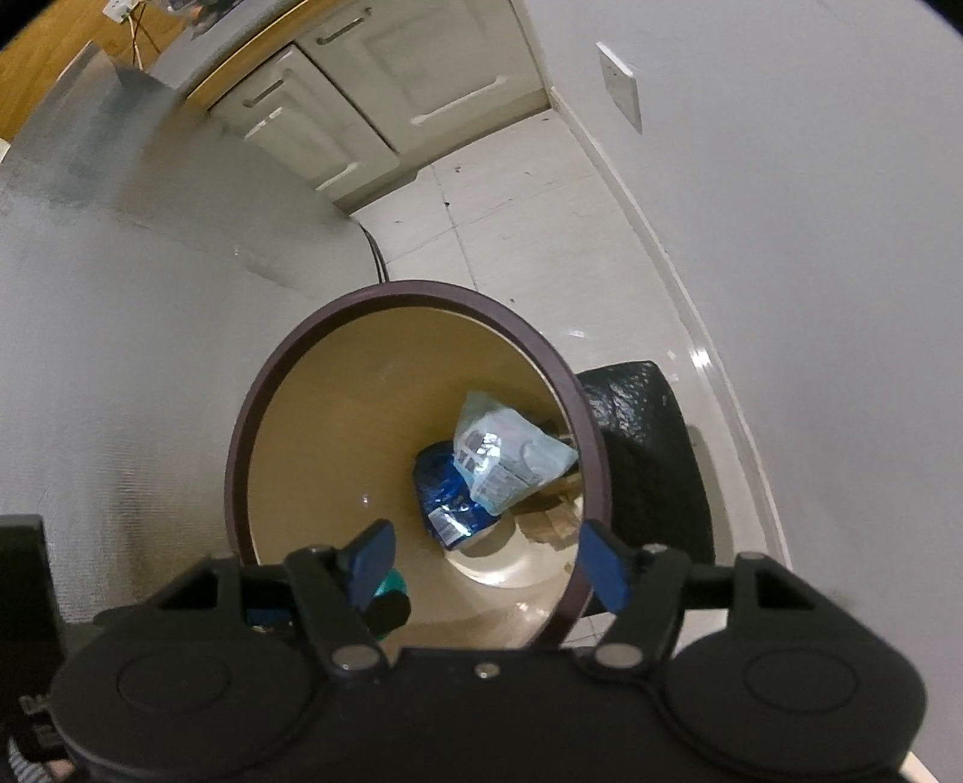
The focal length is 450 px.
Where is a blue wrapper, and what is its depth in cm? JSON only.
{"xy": [446, 488], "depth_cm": 43.9}
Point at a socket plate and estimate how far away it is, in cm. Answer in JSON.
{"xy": [619, 84], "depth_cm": 40.8}
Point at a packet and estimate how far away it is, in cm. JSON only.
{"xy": [511, 458], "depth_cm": 38.3}
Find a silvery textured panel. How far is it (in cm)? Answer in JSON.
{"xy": [120, 312], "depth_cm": 31.5}
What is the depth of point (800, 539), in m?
0.459
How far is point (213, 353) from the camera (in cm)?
42.1
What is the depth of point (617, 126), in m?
0.522
